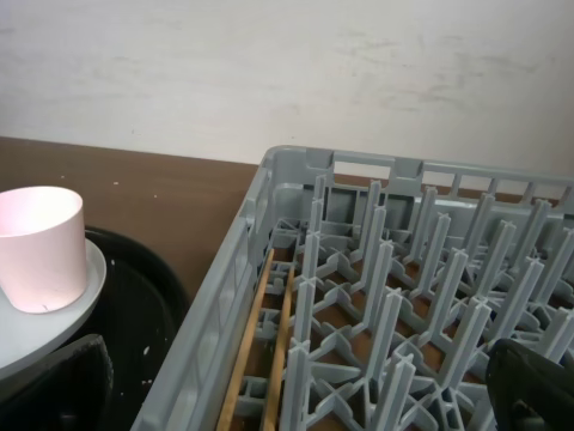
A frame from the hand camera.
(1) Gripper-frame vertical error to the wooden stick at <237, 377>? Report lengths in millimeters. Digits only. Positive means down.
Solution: 136
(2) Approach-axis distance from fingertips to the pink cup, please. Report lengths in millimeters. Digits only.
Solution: 216
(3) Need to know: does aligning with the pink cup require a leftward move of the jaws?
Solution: yes
